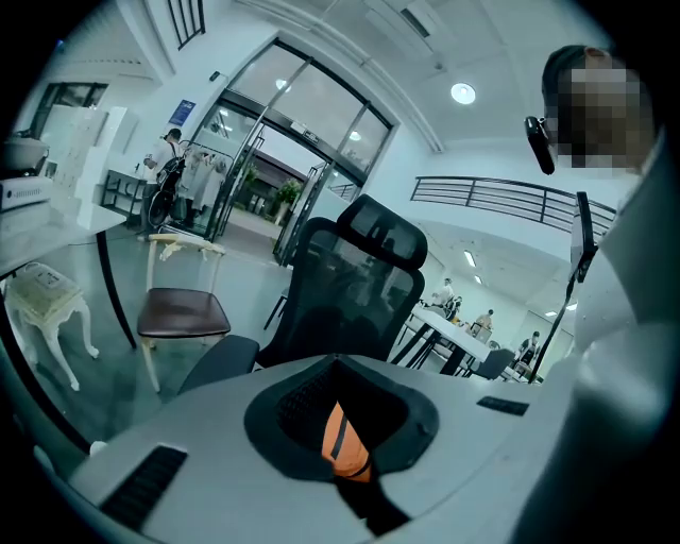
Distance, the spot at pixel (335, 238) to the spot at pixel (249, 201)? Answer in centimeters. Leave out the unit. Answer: 408.0
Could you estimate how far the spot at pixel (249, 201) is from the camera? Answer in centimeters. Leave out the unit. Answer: 350.3
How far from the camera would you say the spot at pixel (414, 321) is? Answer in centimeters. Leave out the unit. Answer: 212.8
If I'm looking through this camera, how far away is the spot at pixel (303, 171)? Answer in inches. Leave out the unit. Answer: 130.6
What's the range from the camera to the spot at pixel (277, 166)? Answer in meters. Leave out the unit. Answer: 3.076
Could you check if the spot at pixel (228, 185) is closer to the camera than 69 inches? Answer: No
